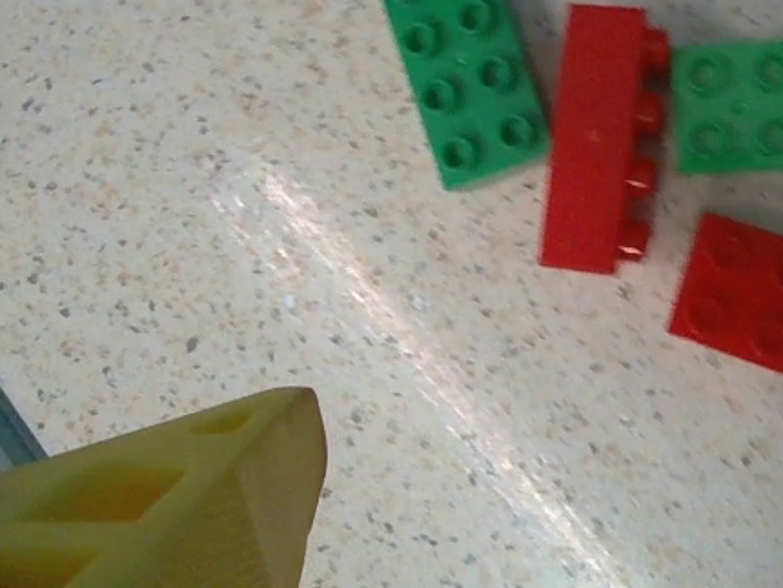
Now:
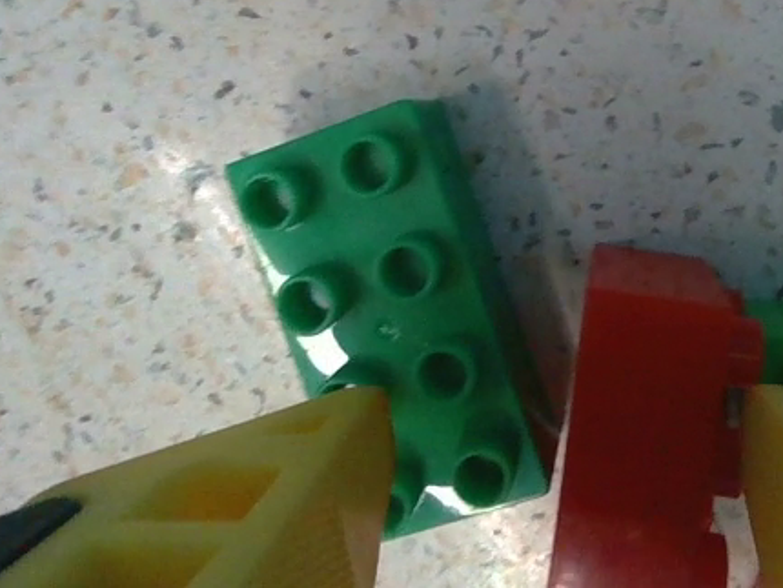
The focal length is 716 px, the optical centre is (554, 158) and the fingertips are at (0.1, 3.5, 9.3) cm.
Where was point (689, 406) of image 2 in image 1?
[625, 68]
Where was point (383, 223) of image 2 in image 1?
out of view
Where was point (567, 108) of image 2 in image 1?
out of view
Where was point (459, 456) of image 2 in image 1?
[500, 116]
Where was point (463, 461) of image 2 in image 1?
[502, 119]
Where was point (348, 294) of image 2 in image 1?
[439, 39]
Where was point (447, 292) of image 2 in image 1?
[495, 32]
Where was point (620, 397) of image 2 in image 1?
[586, 64]
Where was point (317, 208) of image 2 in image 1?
out of view
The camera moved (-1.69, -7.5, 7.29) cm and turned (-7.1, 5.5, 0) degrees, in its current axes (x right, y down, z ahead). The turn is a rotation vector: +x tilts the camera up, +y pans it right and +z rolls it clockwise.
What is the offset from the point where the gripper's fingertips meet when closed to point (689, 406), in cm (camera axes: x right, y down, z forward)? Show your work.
Match in image 1: (625, 68)
Lens distortion: small
With the camera's turn undone = (625, 68) rotated by (7.1, -5.5, 0) degrees = (557, -23)
Parallax in y = -23 - 406 = -429 px
Pixels from centre = -23 - 158 = -181 px
Depth = (focal length * move down - pixels from centre * move ahead) / parallax = (716 * (-7.5) - (-181) * 7.29) / (-429) = (-5370 - (-1319.49)) / (-429) = -4050.51 / (-429) = 9.4 cm
Right of the camera = (x - centre x) * depth / focal length = (689 - 554) * 9.4 / 716 = 1.8 cm
Down from the camera = (y - centre y) * depth / focal length = (406 - 158) * 9.4 / 716 = 3.3 cm
Offset = (right, down, depth) - fingertips = (1.8, 3.3, 9.4) - (0.1, 3.5, 9.3) = (1.7, -0.2, 0.1) cm
Would the fingertips close on that exact spot? yes
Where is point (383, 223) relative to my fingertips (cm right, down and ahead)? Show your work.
Match in image 1: out of view, so can't triangulate
Depth: about 10.6 cm
Right of the camera = (x - centre x) * depth / focal length = (383 - 554) * 10.6 / 716 = -2.5 cm
Down from the camera = (y - centre y) * depth / focal length = (223 - 158) * 10.6 / 716 = 1.0 cm
Offset = (right, down, depth) - fingertips = (-2.5, 1.0, 10.6) - (0.1, 3.5, 9.3) = (-2.6, -2.5, 1.3) cm
Would the fingertips close on that exact spot? no
